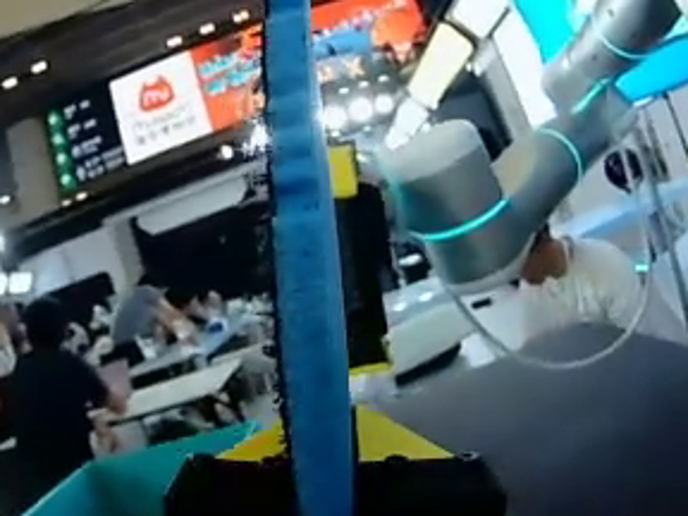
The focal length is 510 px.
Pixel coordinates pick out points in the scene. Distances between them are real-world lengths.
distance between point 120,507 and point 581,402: 72 cm
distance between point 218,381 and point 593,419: 193 cm
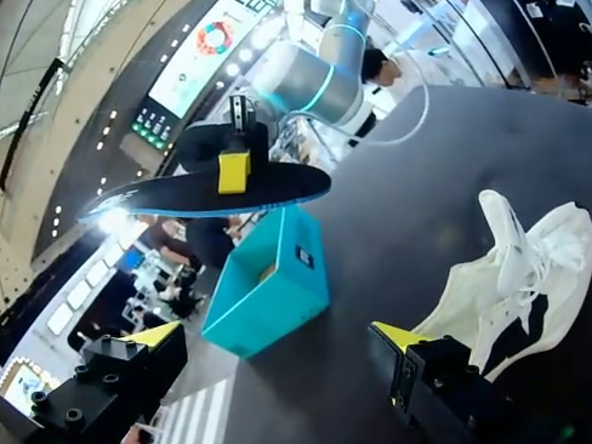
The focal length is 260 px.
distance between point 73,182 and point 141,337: 728 cm
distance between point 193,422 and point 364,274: 274 cm
